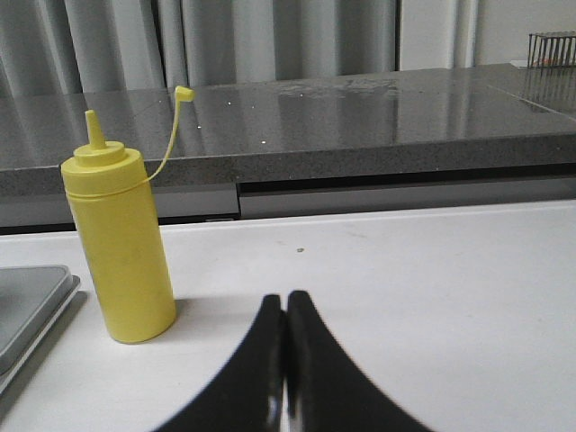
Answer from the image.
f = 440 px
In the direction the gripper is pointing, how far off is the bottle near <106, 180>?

The approach depth from the fingertips to the bottle near <106, 180> is about 22.1 cm.

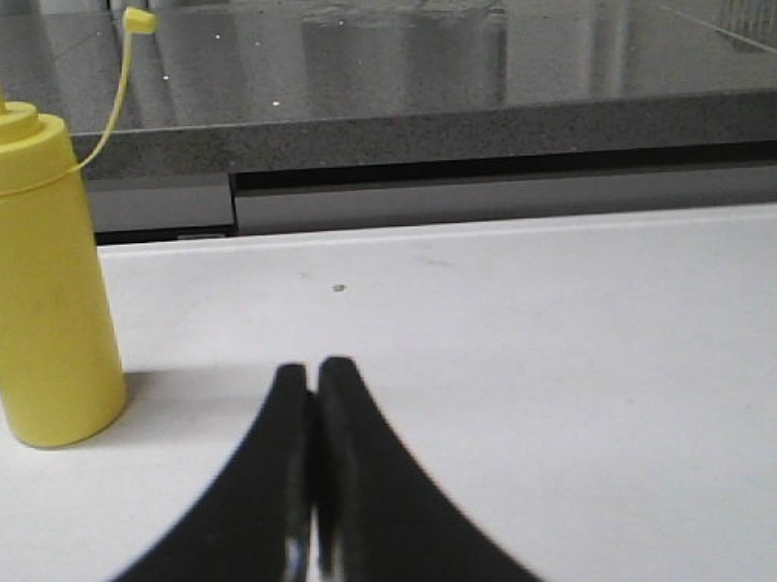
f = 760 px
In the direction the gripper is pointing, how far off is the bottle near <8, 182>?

The approach depth from the fingertips to the bottle near <8, 182> is about 21.9 cm.

